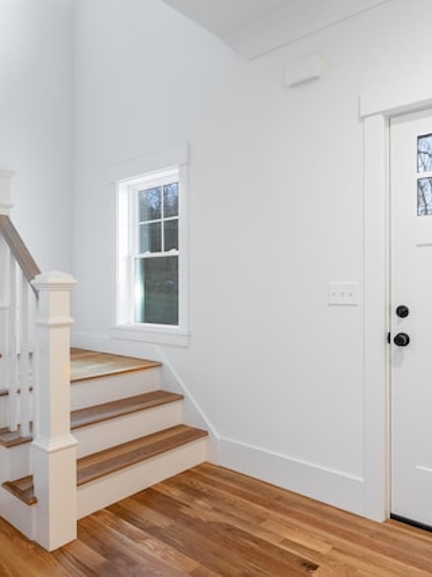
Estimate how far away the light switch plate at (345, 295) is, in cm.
227.1
